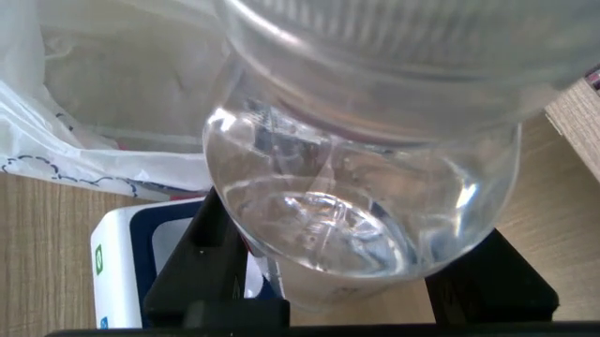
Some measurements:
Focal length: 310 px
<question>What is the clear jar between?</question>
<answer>The clear jar is between the two black gripper fingers.</answer>
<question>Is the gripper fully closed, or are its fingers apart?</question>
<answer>Its fingers are apart.</answer>
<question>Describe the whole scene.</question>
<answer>A clear, shiny jar with a ridged lid is seen close up, with black gripper fingers on either side of it. A white and dark blue object and a whitish plastic bag with a blue pattern are to the left. They are all above or on a brown wood-grain surface.</answer>
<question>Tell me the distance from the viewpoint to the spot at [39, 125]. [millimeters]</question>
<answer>195 millimetres.</answer>
